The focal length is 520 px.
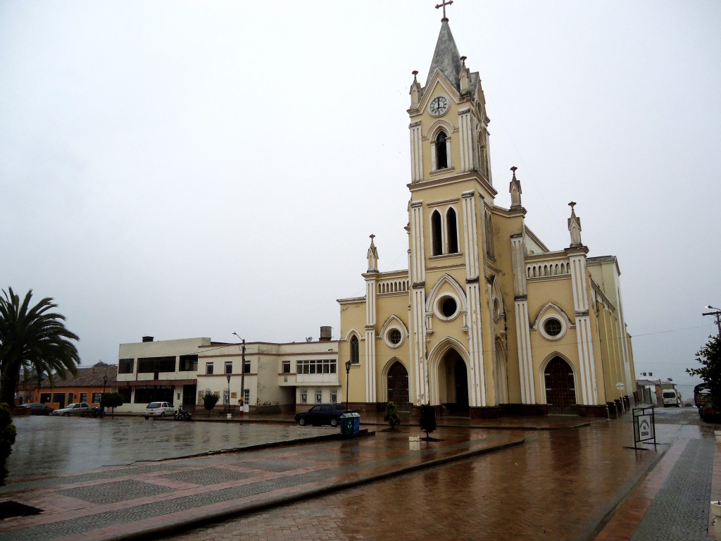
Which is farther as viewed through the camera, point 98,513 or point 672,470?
point 672,470

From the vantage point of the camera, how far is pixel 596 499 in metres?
9.79

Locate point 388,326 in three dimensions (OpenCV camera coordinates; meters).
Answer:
(2.03, 4.08, 37.69)

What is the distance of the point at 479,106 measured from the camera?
125 feet

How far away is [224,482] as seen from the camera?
37.8 feet

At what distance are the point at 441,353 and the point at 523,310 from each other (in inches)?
240

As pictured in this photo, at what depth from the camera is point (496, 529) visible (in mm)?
7891

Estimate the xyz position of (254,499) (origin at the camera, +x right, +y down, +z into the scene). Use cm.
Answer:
(-197, 427, 962)

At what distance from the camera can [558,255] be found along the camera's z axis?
33281 millimetres

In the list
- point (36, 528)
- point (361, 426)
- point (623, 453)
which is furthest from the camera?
point (361, 426)

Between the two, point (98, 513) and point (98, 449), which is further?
point (98, 449)

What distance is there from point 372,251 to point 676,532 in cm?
3225

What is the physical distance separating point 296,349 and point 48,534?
38.9m

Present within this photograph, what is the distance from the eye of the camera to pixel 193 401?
51344mm

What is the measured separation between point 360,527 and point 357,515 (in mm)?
715

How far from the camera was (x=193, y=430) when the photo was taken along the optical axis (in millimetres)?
27109

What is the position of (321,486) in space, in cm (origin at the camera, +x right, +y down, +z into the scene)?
(-81, 448, 1073)

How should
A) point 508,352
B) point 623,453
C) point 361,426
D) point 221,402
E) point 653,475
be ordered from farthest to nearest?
point 221,402 > point 508,352 > point 361,426 > point 623,453 > point 653,475

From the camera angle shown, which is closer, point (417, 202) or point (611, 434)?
point (611, 434)

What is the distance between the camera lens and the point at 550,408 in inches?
1268

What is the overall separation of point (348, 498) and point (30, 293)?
33.2 m

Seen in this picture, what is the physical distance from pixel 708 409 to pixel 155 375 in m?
48.2

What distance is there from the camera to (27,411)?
43.5m
